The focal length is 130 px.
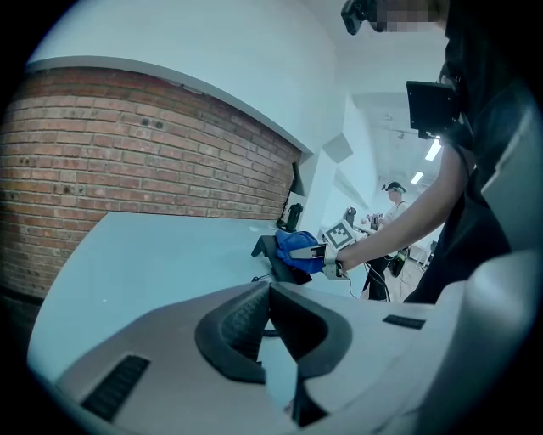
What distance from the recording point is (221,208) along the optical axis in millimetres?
781

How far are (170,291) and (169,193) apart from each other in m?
0.54

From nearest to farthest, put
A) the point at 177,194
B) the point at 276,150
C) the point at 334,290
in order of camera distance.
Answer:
the point at 334,290, the point at 177,194, the point at 276,150

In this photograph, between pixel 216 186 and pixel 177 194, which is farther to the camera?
pixel 216 186

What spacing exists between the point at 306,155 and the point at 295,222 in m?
0.65

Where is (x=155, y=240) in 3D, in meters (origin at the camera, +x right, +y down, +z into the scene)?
(-0.398, 0.084, 0.351)

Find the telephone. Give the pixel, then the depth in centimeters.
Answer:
(273, 256), 39.7 centimeters

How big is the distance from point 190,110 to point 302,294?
839mm

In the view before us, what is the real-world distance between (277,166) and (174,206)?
76.5 cm

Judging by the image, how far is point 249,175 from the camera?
840mm

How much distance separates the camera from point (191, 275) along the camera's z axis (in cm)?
28.3

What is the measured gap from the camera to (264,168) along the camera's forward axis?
90.4cm

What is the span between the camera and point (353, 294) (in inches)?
14.90

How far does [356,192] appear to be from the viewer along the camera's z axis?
2338mm

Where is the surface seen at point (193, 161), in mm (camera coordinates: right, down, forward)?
(-413, -291, 590)

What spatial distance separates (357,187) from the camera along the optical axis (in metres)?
2.21

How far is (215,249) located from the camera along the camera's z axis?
438mm

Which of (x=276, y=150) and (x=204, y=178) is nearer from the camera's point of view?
(x=204, y=178)
